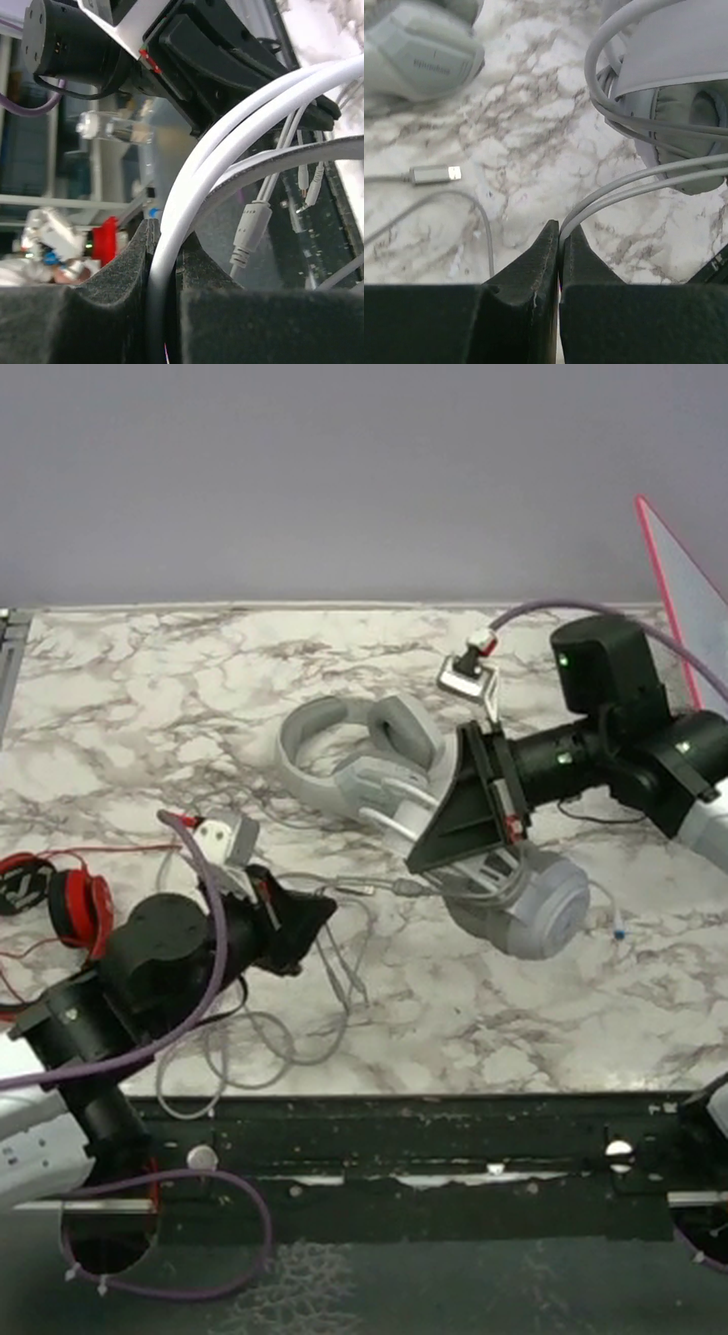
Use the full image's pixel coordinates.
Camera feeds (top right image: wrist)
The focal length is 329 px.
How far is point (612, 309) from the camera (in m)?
0.032
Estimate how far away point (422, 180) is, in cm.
32.0
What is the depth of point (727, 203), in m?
0.560
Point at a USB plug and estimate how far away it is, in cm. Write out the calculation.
Pixel: (436, 175)
Edges: (411, 176), (460, 172)
Size in the image = √((460 − 411)² + (176 − 172)²) = 49 px
True size ≈ 4.7 cm
Distance = focal length × true size ÷ size in the image = 329 × 4.7 ÷ 49 = 31.6 cm
